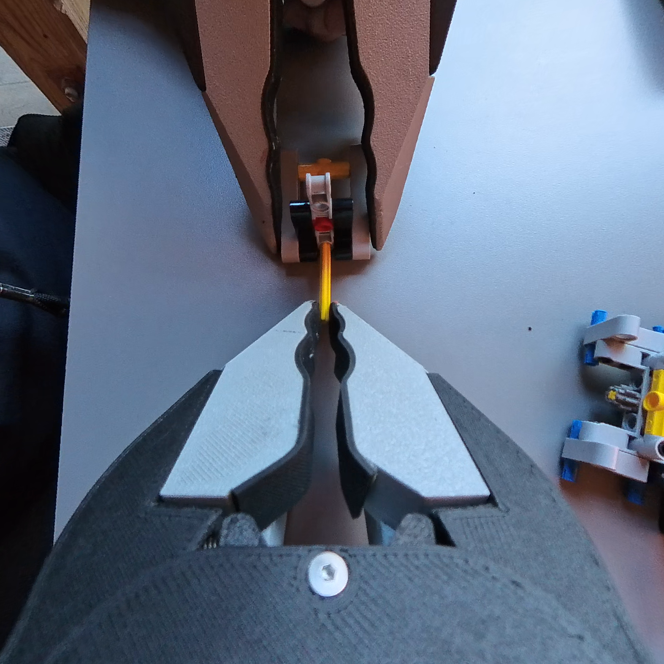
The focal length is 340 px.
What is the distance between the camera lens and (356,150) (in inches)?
6.92

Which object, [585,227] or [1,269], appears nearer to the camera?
[585,227]

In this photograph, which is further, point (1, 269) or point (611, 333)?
point (1, 269)

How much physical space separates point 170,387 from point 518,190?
0.19 metres

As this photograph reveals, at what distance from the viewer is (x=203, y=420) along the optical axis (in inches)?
3.11

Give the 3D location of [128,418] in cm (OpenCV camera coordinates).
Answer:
(-8.7, 3.8, 14.4)

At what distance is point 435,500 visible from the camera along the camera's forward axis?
0.06 m

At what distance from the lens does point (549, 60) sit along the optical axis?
0.629 ft

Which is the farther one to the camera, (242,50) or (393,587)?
(242,50)

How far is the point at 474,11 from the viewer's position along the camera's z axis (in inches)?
7.95

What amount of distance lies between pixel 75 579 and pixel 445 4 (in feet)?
0.57

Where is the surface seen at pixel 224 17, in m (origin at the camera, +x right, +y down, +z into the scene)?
(-0.036, -0.103, 0.114)

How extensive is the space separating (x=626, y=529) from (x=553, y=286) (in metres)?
0.10

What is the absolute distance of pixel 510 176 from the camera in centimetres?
17.4

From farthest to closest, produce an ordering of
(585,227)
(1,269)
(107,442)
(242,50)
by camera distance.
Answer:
(1,269) > (585,227) > (107,442) > (242,50)

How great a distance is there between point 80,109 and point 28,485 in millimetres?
320

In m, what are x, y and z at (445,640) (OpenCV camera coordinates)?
(0.015, 0.040, 0.043)

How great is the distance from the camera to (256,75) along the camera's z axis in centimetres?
12.1

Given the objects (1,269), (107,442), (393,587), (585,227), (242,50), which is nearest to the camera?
(393,587)

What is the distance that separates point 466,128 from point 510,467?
6.98 inches

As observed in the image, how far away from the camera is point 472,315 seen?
0.15 meters

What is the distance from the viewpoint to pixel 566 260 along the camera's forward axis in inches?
6.36

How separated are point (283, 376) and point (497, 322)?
10.8 cm
